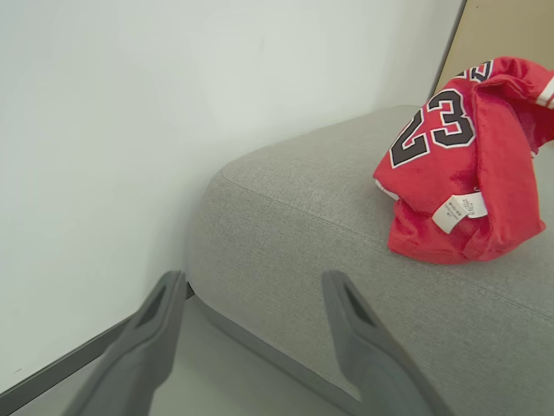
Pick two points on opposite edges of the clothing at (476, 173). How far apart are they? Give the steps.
Actual span ≈ 22.9 cm
Edge pixels: (414, 259), (552, 70)
Span in the image = √((552 − 414)² + (259 − 70)²) = 234 px
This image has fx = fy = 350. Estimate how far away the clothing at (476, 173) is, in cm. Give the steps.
Distance = focal length × actual span / span in the image = 350 × 22.9 / 234 = 34.3 cm
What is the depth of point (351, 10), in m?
0.74
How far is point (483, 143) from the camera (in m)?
0.33
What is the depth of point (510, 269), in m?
0.35
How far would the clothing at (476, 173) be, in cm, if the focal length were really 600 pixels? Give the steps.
Distance = focal length × actual span / span in the image = 600 × 22.9 / 234 = 58.7 cm
